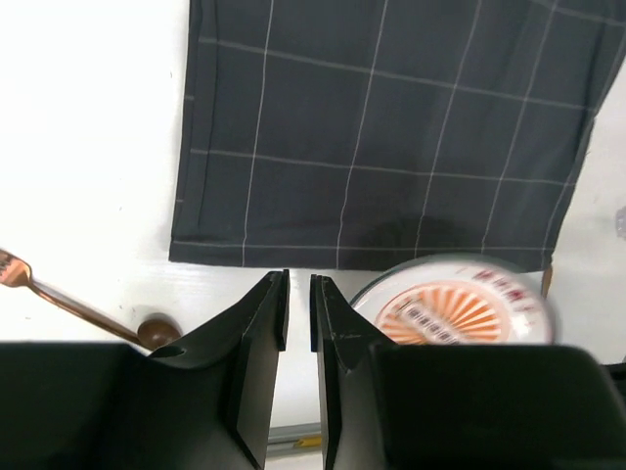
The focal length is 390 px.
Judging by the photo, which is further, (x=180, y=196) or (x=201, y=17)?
(x=180, y=196)

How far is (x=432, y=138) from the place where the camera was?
398 mm

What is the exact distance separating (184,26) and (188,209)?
147 millimetres

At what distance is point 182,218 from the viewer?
34.4 cm

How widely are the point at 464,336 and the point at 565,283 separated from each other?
11.67 inches

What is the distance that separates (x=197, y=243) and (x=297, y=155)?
0.407 ft

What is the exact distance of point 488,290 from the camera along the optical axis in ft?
1.106

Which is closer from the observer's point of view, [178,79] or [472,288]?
[178,79]

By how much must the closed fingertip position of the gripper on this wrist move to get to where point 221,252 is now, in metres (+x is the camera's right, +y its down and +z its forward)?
(-0.081, -0.004, 0.216)

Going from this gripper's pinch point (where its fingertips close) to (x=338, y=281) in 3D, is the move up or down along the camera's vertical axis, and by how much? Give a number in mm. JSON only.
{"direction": "down", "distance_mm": 31}

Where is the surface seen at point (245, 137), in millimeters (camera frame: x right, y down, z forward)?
(-59, -89, 340)

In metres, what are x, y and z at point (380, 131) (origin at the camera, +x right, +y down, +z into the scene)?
(0.067, -0.105, 0.377)

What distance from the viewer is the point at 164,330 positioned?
374 mm

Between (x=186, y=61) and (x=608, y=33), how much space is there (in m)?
0.443

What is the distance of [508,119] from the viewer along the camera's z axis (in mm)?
419

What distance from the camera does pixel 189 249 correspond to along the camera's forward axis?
0.351 metres

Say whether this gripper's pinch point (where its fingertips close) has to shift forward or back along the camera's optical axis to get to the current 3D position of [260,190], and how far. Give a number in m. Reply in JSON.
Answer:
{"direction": "forward", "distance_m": 0.212}

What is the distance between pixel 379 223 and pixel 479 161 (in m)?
0.136

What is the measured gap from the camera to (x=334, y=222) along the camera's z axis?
39.7 cm

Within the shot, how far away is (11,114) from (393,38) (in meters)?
0.319

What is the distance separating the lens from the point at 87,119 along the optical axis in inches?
11.87

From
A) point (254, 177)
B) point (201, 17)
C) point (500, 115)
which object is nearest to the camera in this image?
point (201, 17)

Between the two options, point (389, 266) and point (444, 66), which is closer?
point (444, 66)

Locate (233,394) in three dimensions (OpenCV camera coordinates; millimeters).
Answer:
(-17, 33, 80)

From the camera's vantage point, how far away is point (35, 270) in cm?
32.9

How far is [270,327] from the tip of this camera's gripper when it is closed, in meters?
0.029

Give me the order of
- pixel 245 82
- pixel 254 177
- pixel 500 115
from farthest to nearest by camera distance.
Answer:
1. pixel 500 115
2. pixel 254 177
3. pixel 245 82
